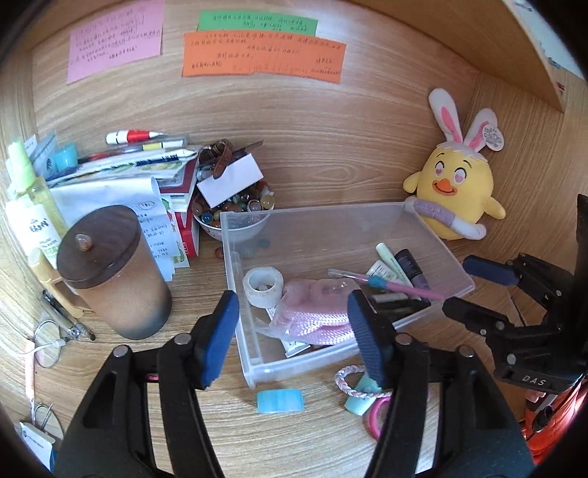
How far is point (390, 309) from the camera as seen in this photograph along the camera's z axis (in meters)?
0.204

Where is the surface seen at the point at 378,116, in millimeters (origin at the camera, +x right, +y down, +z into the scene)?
(137, -196, 308)

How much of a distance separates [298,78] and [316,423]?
1.274 feet

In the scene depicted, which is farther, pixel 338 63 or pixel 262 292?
pixel 338 63

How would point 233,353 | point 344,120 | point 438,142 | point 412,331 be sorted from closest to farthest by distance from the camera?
1. point 233,353
2. point 412,331
3. point 344,120
4. point 438,142

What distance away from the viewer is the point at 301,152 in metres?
0.323

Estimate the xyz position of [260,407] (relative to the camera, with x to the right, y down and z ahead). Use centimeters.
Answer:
(-2.6, 13.1, 13.7)

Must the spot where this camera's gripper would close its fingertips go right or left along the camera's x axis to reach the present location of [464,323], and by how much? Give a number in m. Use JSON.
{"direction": "right", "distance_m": 0.123}

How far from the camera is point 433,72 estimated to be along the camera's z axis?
0.256 metres

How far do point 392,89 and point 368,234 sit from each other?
9.40 inches

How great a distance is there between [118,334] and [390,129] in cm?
49.1

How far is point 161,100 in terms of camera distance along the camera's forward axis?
21.0cm

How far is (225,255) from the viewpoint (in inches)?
7.34

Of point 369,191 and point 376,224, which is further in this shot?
point 369,191

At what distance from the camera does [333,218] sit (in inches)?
10.82

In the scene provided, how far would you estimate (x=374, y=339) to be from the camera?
7.5cm

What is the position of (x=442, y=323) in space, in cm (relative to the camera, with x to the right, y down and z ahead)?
(20.0, 11.4, 24.0)

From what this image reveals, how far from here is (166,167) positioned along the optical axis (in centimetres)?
17.0

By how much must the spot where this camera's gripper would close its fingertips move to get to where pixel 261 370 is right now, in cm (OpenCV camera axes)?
(-2.0, 4.8, -0.7)

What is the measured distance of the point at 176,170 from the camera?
6.58 inches

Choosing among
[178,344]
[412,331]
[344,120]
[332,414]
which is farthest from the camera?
[344,120]

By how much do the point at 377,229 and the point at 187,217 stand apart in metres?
0.259

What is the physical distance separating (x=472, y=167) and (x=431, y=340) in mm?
281

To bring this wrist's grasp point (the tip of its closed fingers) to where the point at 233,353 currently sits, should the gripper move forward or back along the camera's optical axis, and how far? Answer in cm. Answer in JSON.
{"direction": "forward", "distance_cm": 6.6}

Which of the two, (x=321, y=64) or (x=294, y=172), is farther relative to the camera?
(x=294, y=172)

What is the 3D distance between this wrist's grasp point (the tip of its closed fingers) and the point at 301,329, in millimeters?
29

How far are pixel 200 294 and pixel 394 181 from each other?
39.8cm
